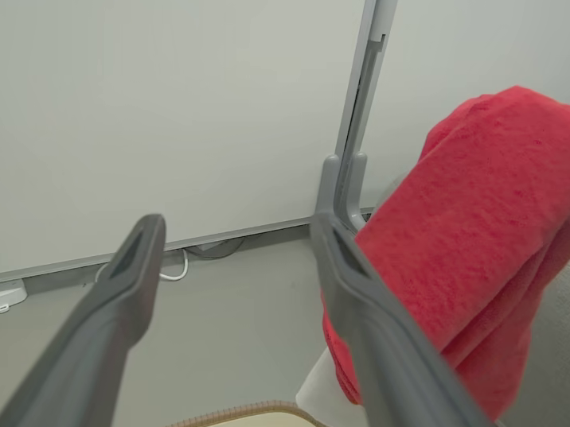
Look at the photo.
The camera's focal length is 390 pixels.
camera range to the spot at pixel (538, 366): 44.8 centimetres.
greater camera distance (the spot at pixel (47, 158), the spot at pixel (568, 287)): The spot at pixel (47, 158).
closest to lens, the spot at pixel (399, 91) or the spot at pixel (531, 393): The spot at pixel (531, 393).
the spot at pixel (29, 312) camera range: 69.5 centimetres.
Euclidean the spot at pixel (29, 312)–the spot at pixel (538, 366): 80.0 centimetres.
